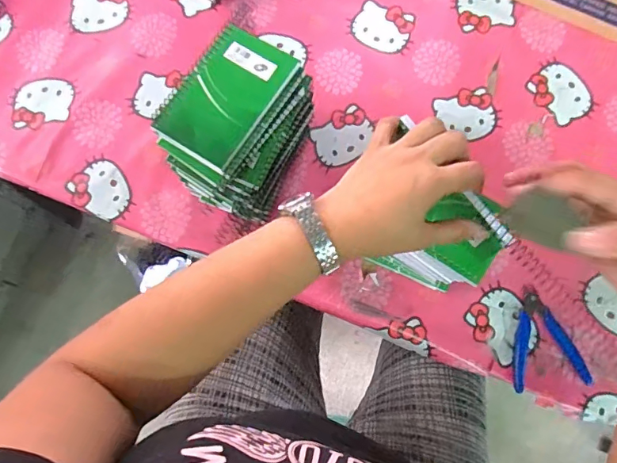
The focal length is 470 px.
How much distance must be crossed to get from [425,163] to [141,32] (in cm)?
49.9

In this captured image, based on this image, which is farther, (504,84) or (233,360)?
(504,84)

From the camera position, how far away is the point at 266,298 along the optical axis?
13.60 inches

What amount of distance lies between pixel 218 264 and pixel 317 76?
0.383 metres

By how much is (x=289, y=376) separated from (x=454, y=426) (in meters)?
0.199

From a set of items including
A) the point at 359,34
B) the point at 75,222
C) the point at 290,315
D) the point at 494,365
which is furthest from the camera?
the point at 75,222

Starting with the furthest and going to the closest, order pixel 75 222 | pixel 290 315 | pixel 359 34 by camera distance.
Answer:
pixel 75 222 → pixel 359 34 → pixel 290 315

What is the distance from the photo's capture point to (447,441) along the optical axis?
1.630ft

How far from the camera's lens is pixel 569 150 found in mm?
601

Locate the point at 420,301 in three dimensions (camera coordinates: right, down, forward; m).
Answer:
(0.133, 0.085, 0.543)

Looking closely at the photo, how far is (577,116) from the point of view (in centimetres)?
61.7

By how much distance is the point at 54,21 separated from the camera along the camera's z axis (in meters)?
0.670

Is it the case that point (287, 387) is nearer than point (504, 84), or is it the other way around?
point (287, 387)

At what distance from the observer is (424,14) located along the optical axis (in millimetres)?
665

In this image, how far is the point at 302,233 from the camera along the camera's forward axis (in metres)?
0.344

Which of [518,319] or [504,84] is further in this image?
[504,84]

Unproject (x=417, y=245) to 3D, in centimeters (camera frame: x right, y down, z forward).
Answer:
(8.6, 1.3, 36.6)

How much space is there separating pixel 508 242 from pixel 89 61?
1.933 feet

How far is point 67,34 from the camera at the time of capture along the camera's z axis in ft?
2.189

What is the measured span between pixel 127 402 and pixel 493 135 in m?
0.527

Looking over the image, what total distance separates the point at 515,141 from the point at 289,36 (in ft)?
1.075

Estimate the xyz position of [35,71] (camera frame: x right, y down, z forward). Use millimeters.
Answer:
(-362, -207, 646)

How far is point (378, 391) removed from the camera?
0.578 m
